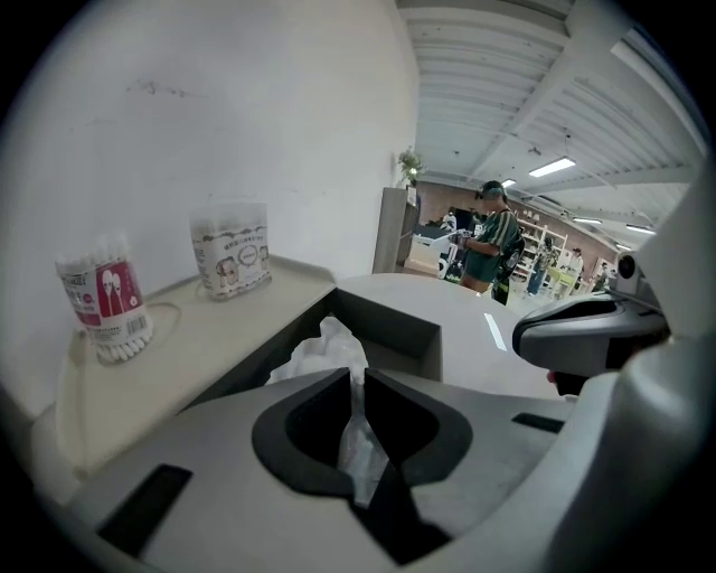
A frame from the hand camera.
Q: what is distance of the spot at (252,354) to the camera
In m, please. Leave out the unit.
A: 0.092
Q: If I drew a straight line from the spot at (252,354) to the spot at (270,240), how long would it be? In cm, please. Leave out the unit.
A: 26.6
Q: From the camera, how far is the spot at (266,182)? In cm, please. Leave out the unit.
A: 25.0
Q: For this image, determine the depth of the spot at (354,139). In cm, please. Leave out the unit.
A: 44.4
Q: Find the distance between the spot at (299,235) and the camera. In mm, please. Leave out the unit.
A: 373
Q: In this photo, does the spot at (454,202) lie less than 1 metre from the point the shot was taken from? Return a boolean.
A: False
